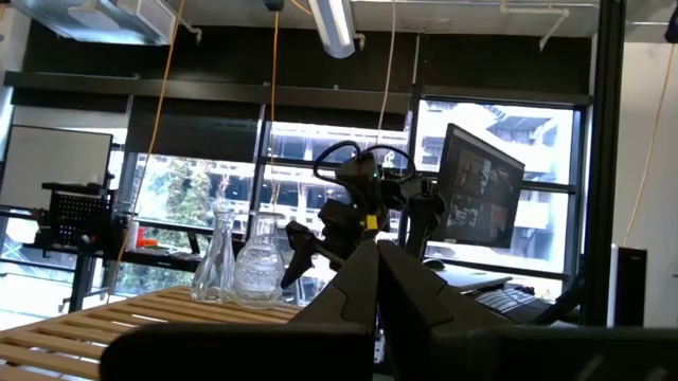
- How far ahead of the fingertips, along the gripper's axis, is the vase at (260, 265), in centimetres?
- 32.1 cm
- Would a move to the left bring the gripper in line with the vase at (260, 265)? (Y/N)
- Y
